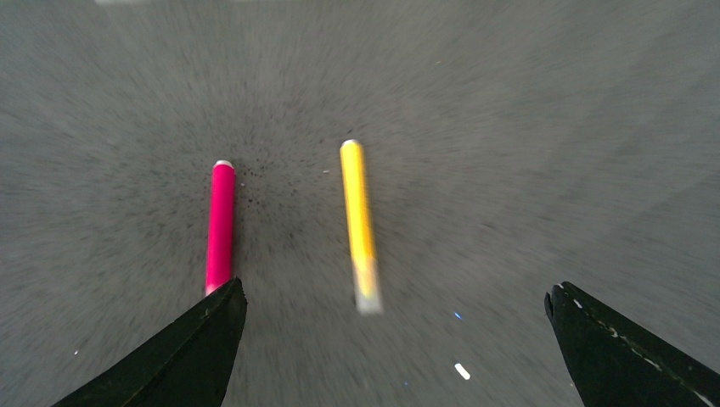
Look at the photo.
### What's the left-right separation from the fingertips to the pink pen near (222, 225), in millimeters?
110 mm left

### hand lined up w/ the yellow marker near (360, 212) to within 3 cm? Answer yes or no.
No

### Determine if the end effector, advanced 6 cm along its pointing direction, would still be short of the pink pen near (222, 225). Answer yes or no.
Yes

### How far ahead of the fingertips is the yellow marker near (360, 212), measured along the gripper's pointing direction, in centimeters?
Roughly 16.2 cm

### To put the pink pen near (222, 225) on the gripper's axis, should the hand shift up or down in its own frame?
Down

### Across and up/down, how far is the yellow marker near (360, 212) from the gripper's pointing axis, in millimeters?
9 mm left; 68 mm down

